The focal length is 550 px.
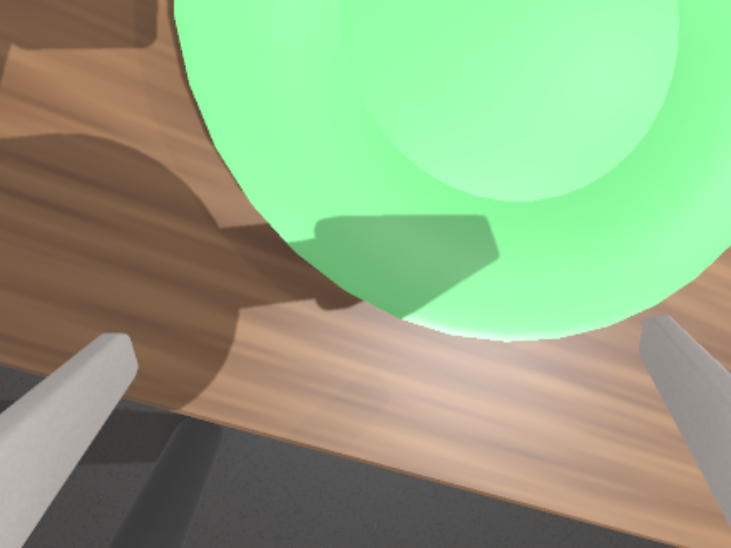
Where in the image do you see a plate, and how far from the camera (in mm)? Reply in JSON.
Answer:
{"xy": [499, 62], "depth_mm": 167}

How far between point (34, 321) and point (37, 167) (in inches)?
1.70

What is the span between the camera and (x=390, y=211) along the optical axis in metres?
0.164

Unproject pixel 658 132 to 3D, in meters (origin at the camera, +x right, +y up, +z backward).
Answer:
(0.098, 0.048, -0.173)

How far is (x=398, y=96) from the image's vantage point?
166mm

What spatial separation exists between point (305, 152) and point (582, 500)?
0.154 m

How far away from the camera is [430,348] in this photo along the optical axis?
0.181 meters

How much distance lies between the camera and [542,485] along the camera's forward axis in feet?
0.630

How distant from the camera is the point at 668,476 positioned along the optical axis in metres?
0.197

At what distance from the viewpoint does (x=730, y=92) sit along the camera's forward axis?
6.62 inches

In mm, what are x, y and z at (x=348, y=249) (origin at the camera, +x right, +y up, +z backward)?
(-4, 7, -159)

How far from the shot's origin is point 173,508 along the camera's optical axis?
0.817 metres

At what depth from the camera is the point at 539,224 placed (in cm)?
17.2
